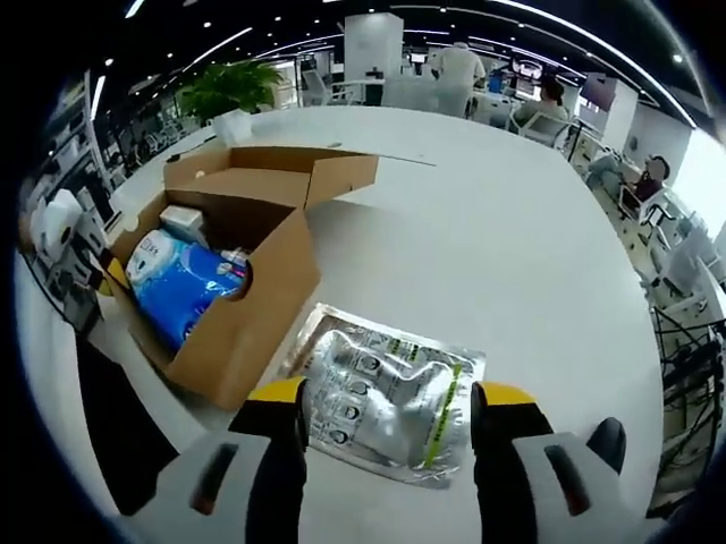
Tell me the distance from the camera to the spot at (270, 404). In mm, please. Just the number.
79
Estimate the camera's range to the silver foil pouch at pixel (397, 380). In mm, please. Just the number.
179
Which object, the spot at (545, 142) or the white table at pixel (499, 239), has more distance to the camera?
spot at (545, 142)
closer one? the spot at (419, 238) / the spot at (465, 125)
spot at (419, 238)
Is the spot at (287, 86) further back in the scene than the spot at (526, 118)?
yes
